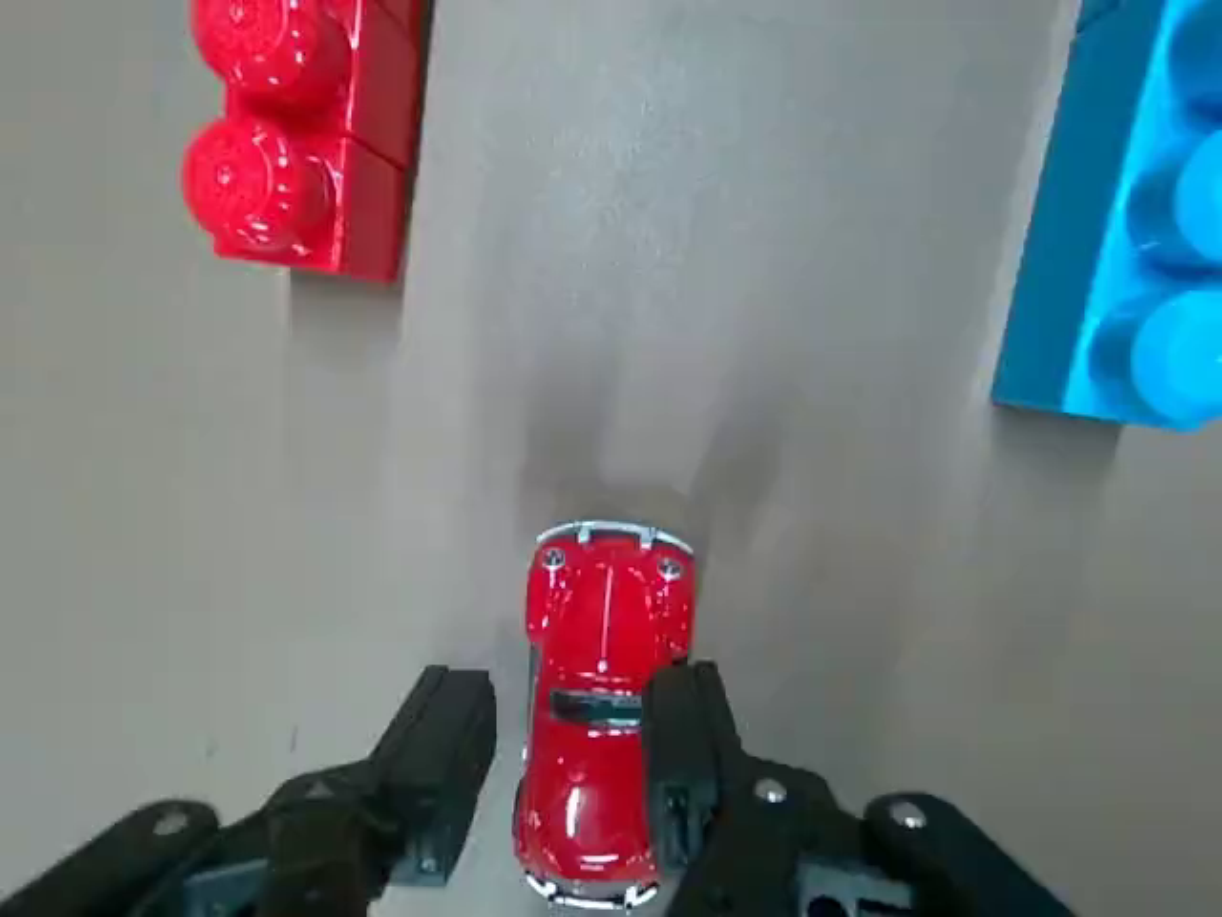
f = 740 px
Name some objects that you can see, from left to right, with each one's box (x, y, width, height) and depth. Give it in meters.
red toy block: [183, 0, 245, 279], 0.161 m
red toy car: [514, 522, 181, 387], 0.178 m
blue toy block: [993, 0, 229, 432], 0.157 m

